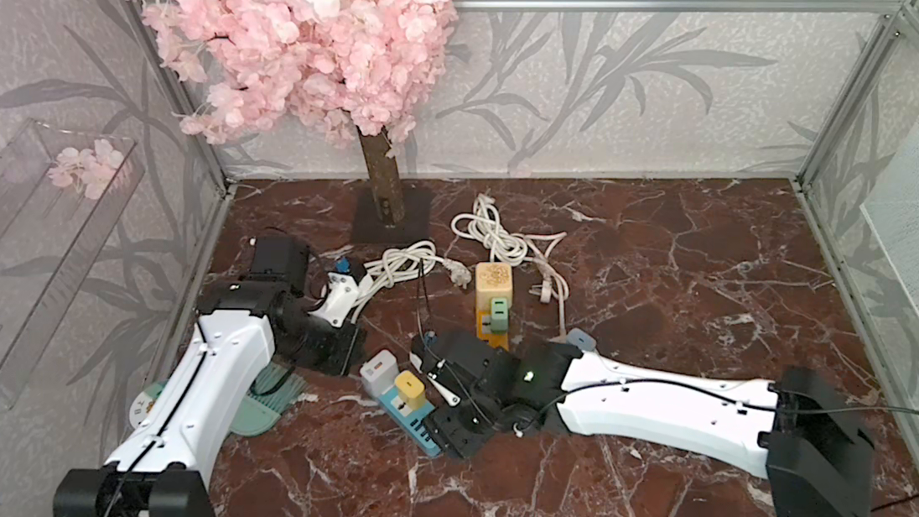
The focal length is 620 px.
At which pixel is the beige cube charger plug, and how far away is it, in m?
(494, 279), 0.971 m
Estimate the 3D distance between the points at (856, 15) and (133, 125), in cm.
118.2
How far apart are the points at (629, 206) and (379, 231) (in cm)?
47.8
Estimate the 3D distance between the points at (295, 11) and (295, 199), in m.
0.621
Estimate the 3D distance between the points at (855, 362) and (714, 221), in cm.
33.2
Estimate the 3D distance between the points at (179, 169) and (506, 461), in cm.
78.2
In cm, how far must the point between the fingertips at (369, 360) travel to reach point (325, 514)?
21.5
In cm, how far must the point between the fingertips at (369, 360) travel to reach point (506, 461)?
24.4
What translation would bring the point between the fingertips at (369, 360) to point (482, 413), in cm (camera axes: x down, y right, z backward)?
0.6, 15.6, 22.6
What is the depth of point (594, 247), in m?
1.125
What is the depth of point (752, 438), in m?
0.465
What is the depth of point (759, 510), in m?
0.837
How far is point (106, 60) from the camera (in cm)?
92.0
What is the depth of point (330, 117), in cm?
91.0
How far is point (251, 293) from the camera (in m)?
0.605
